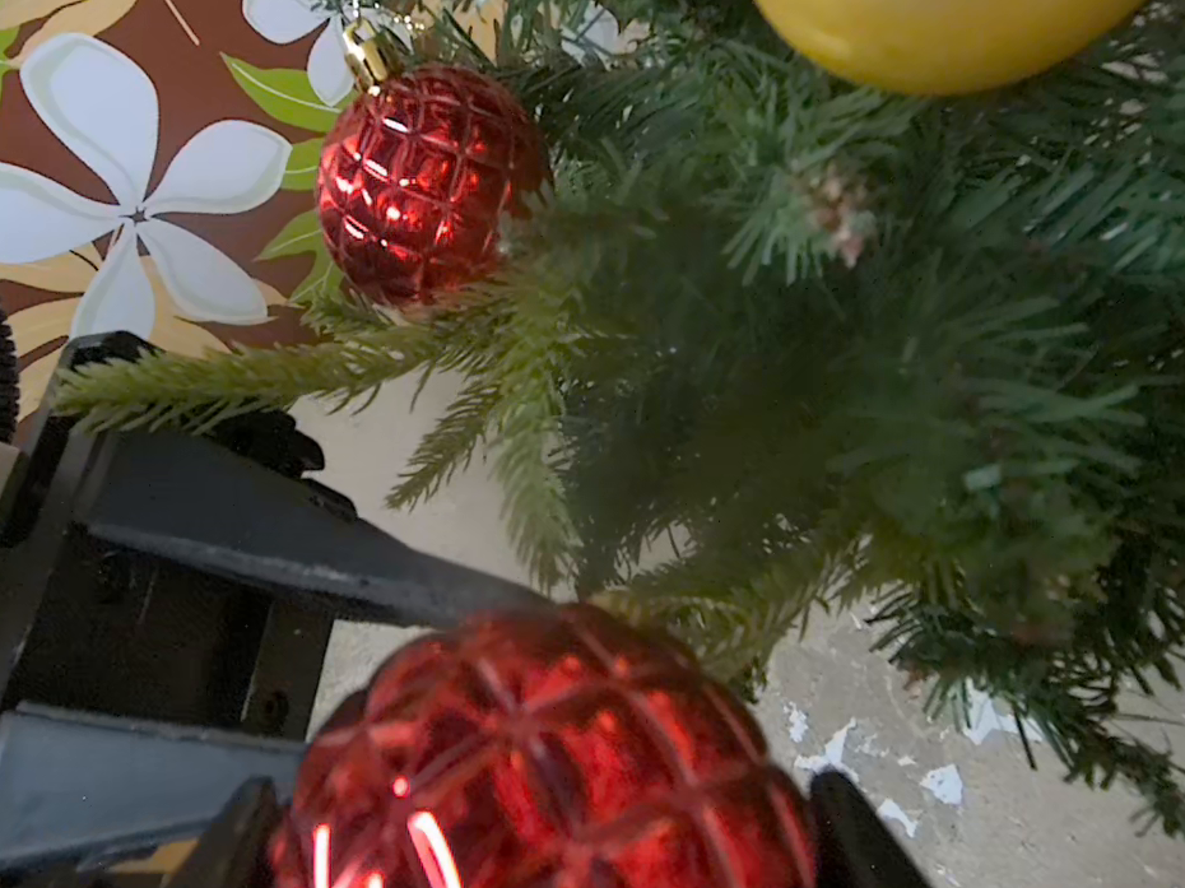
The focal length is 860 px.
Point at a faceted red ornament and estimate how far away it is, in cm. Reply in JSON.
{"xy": [542, 850], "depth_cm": 6.7}
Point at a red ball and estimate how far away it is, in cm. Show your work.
Pixel: (431, 161)
Edge pixels: (324, 229), (537, 129)
Size in the image = √((537 - 324)² + (229 - 129)²) = 235 px
Real size ≈ 5.2 cm
Distance from the camera = focal length × real size / size in the image = 860 × 5.2 / 235 = 19.0 cm
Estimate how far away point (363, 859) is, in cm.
7.0
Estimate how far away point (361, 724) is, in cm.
7.9
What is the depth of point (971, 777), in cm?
33.9
